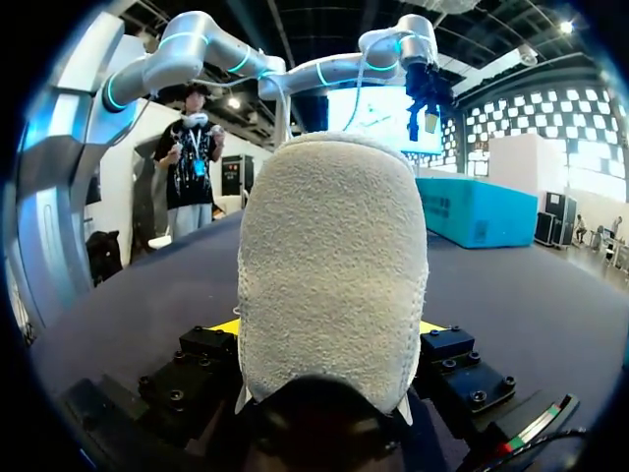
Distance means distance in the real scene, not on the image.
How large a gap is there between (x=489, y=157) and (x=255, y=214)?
632.8 centimetres

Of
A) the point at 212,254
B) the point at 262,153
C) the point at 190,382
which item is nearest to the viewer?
the point at 190,382

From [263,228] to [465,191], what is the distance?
431mm

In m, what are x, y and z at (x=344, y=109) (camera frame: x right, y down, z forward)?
(0.149, -1.209, 1.615)

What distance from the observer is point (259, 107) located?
4.618 metres

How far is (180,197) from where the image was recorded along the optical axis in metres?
1.067

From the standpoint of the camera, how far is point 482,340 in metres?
0.123

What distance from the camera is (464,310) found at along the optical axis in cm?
17.0

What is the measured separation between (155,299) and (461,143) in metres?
6.979

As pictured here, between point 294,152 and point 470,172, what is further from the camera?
point 470,172

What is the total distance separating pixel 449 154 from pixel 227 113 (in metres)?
6.591

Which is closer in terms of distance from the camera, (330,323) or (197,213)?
(330,323)

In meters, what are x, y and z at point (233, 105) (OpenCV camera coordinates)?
(-2.504, -3.596, 4.184)

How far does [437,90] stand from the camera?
0.306 metres

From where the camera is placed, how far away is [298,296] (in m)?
0.055

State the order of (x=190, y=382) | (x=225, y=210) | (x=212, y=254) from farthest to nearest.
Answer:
(x=225, y=210), (x=212, y=254), (x=190, y=382)

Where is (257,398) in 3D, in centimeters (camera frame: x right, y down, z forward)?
(-2.5, 5.6, 5.5)

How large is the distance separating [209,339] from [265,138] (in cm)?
679.9

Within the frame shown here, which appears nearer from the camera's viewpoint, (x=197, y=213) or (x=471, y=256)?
(x=471, y=256)

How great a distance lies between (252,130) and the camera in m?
5.272

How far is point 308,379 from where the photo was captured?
0.050 m

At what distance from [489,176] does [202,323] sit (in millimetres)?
6264

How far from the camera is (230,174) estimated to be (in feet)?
13.490
